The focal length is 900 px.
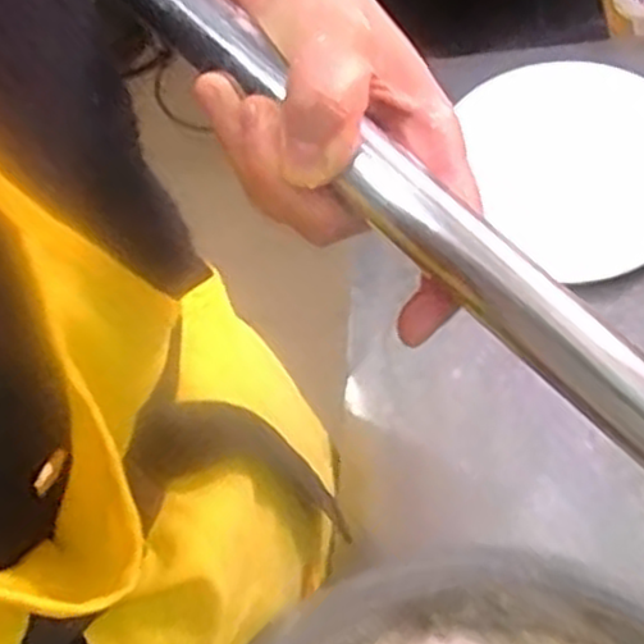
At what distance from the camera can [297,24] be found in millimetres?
275

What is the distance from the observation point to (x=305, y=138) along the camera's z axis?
0.267 m

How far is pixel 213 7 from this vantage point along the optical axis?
0.988 ft

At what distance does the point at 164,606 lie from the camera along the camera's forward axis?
37.6 cm

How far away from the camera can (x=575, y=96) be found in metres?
0.743

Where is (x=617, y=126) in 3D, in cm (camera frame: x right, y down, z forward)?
(24.8, -16.5, 71.9)

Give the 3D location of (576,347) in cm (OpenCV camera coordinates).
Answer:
(7.3, 0.7, 25.2)

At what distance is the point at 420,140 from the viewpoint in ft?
0.959

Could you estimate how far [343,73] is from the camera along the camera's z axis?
266 mm

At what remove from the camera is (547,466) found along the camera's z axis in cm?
60.8

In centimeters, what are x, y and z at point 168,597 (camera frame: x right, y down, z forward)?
(-5.6, 10.4, 37.6)

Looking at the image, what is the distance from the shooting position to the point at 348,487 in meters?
0.629
